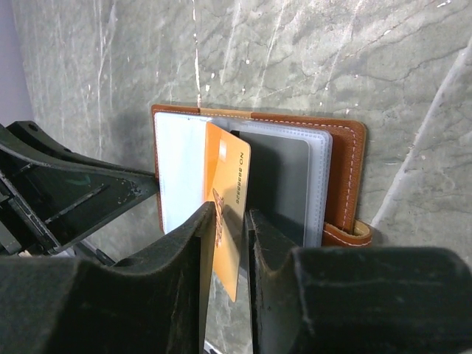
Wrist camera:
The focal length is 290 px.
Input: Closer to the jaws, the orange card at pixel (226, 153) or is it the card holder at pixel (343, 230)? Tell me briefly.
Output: The orange card sits closer.
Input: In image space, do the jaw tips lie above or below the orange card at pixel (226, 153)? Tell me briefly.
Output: In the image, the jaw tips are below the orange card at pixel (226, 153).
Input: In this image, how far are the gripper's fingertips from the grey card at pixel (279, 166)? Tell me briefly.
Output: 34 mm in a straight line.
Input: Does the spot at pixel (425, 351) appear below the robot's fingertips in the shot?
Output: Yes.
